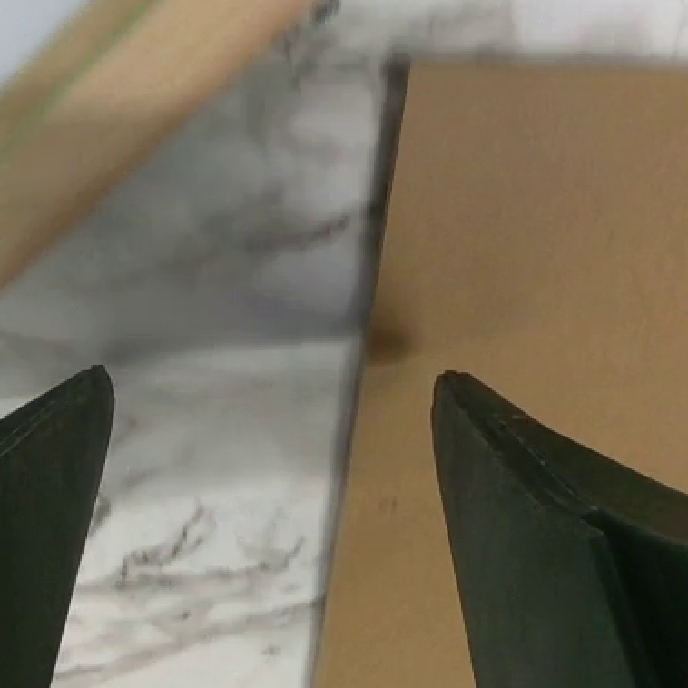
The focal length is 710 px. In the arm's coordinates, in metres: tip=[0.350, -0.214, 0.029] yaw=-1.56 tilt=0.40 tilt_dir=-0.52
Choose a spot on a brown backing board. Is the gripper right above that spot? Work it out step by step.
Brown backing board: pixel (641, 247)
Going straight down, the gripper lands at: (266, 357)
Gap right in the picture ≈ 0.087 m
Gap up in the picture ≈ 0.020 m
Picture right, in the arm's axes = (cos(yaw), sin(yaw)) = (cos(-1.56), sin(-1.56)) = (0.011, -1.000)
Picture up, in the arm's axes = (-sin(yaw), cos(yaw)) = (1.000, 0.011)
Move = gap right × picture right + gap up × picture up = 0.087 × (0.011, -1.000) + 0.020 × (1.000, 0.011) = (0.021, -0.087) m
Target = tip + move = (0.350, -0.214) + (0.021, -0.087) = (0.371, -0.301) m
Length of the move = √(0.021² + (-0.087)²) = 0.089 m
Lined up (within 0.02 m)? 0.089 ≥ 0.02, so no
